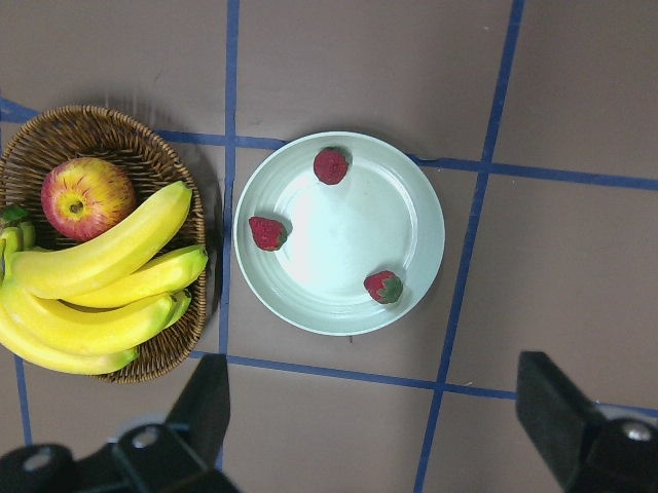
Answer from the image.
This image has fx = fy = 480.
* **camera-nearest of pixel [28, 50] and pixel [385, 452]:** Pixel [28, 50].
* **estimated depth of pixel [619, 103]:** 41cm.
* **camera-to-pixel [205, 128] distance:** 45cm.
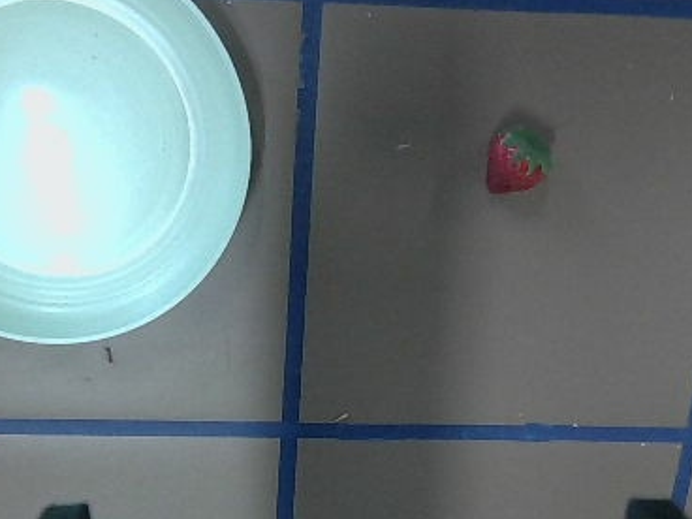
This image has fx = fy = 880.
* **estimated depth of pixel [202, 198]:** 44cm.
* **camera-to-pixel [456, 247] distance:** 48cm.
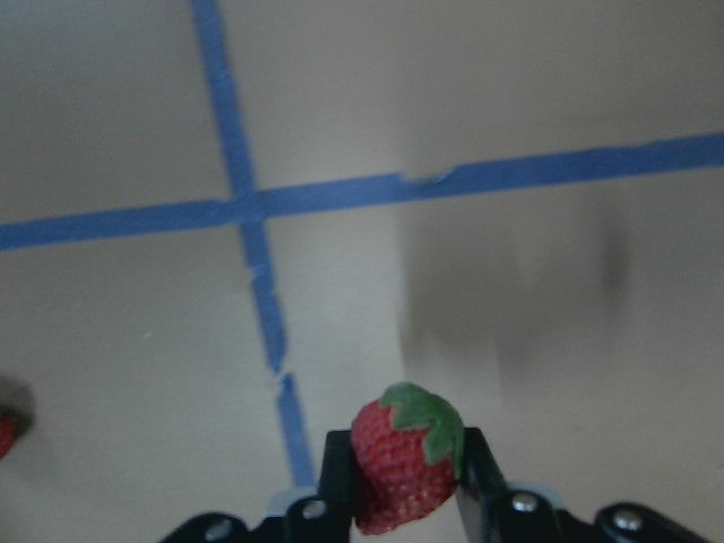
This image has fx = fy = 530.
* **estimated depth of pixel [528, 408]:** 18cm.
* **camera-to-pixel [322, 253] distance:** 18cm.
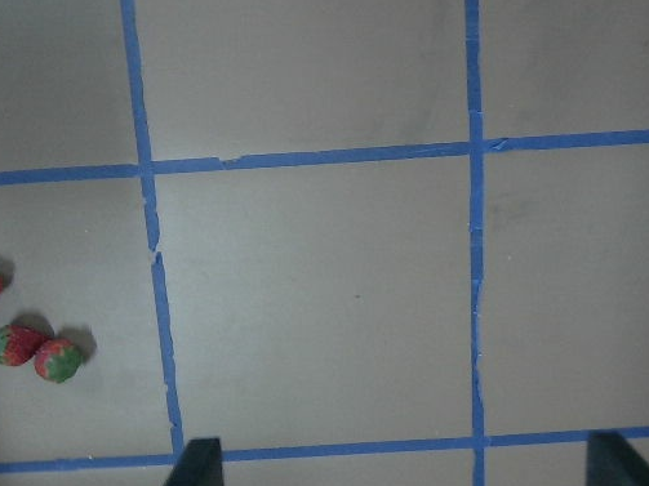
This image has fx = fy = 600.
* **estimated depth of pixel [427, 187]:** 44cm.
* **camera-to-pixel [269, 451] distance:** 49cm.
